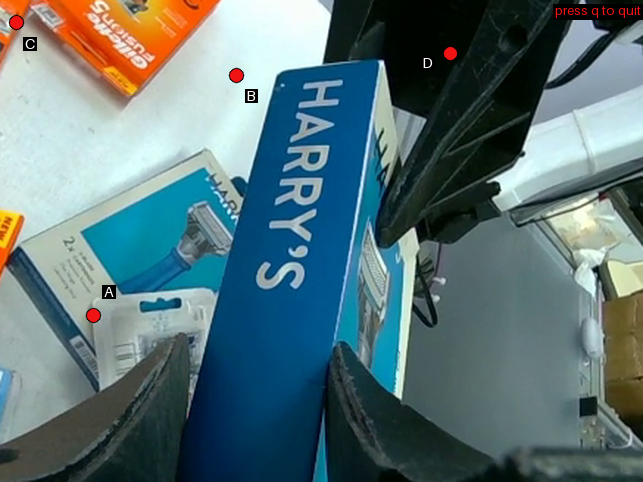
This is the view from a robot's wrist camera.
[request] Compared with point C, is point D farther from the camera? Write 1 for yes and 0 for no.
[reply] 0
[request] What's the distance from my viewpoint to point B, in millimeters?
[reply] I'd say 597 millimeters.
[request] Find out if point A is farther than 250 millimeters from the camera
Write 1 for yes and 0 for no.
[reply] 1
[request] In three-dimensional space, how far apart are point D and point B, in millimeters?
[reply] Around 390 millimeters, point to point.
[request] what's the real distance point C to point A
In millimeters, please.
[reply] I get 227 millimeters.
